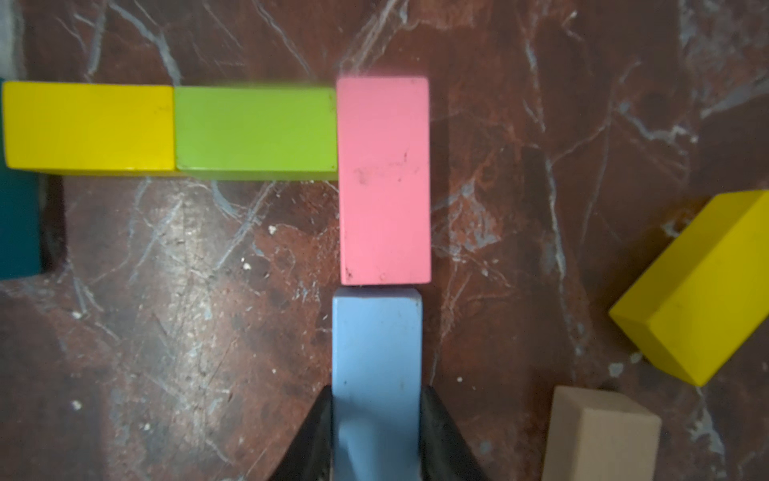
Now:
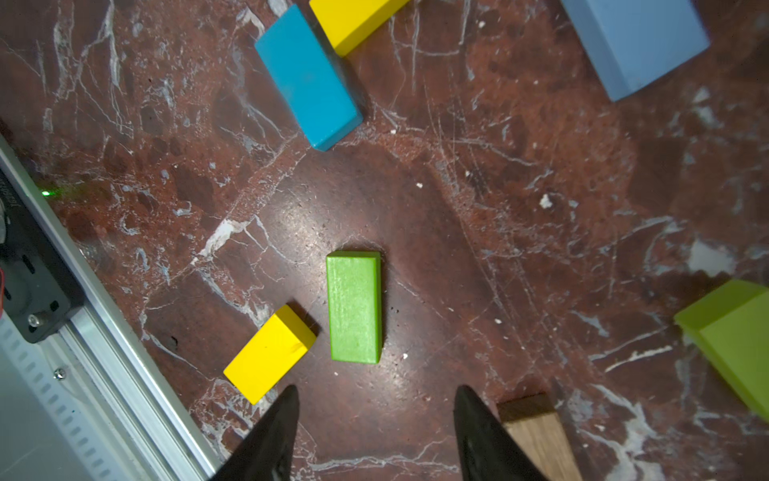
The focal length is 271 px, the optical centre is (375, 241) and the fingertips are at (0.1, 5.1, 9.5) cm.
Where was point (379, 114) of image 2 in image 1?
[69, 281]
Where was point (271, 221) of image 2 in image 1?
out of view
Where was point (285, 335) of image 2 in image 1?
out of view
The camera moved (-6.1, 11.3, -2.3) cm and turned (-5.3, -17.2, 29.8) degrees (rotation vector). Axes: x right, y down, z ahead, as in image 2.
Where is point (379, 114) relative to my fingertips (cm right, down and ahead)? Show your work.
Match in image 1: (69, 281)
Lens distortion: small
Corrected for the turn = (69, 281) rotated by (5.3, 17.2, -29.8) degrees = (250, 346)
Disparity in y = 346 - 114 = 232 px
Pixels from centre = 346 - 241 = 105 px
Depth = (focal length * move down - pixels from centre * move ahead) / disparity = (271 * 11.3 - 105 * (-2.3)) / 232 = (3062.3 - (-241.5)) / 232 = 3303.8 / 232 = 14.2 cm
Right of the camera ≈ 0.2 cm
Down from the camera ≈ -6.2 cm
From the fingertips = (right, down, depth) - fingertips = (0.2, -6.2, 14.2) - (0.1, 5.1, 9.5) = (0.1, -11.3, 4.7) cm
If I closed now, would that point be between the fingertips? no
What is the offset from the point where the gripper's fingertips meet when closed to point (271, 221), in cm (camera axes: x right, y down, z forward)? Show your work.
Match in image 1: out of view, so can't triangulate
Depth by eye ≈ 17.1 cm
Right of the camera = (x - centre x) * depth / focal length = (271 - 375) * 17.1 / 271 = -6.6 cm
Down from the camera = (y - centre y) * depth / focal length = (221 - 241) * 17.1 / 271 = -1.3 cm
From the fingertips = (right, down, depth) - fingertips = (-6.6, -1.3, 17.1) - (0.1, 5.1, 9.5) = (-6.7, -6.4, 7.6) cm
If I closed now, would that point be between the fingertips? no
